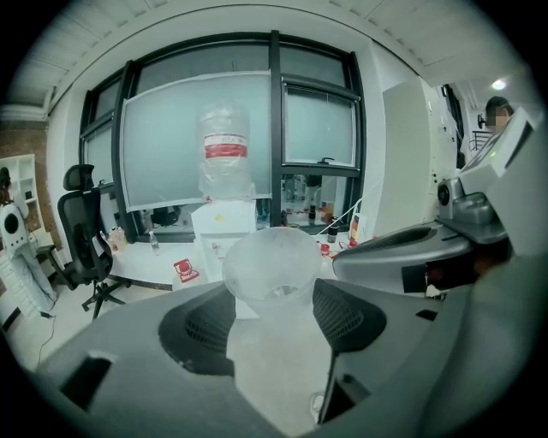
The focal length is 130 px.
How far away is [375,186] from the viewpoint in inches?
40.13

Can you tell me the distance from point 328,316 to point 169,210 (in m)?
1.66

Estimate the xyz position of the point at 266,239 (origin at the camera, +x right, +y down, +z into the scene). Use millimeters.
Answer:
(-6, 18, 106)

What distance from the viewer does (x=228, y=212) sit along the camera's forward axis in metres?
0.54

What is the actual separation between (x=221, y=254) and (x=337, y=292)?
2.217ft

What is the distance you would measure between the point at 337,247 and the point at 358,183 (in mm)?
758

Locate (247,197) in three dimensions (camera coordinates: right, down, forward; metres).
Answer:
(-0.136, -0.106, 0.648)

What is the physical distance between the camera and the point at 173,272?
0.81m

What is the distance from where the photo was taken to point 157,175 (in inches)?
36.96

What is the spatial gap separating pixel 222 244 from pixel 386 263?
66.4cm

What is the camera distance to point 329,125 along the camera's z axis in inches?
40.62

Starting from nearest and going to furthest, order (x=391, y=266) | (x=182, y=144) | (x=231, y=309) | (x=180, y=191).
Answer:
(x=391, y=266)
(x=231, y=309)
(x=182, y=144)
(x=180, y=191)

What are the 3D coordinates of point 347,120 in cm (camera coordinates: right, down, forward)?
(74.7, -100.6, 103.7)

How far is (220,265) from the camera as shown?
66.3 centimetres

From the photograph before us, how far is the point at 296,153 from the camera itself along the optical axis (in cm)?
107.4

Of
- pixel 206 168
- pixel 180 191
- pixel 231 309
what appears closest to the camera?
pixel 231 309

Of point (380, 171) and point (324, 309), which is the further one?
point (380, 171)

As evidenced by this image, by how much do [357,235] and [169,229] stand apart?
6.617 ft

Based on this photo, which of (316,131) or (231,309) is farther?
(316,131)

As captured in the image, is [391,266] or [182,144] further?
[182,144]

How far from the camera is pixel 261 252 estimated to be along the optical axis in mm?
106

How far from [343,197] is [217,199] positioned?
4.747 feet

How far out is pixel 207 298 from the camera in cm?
6.2
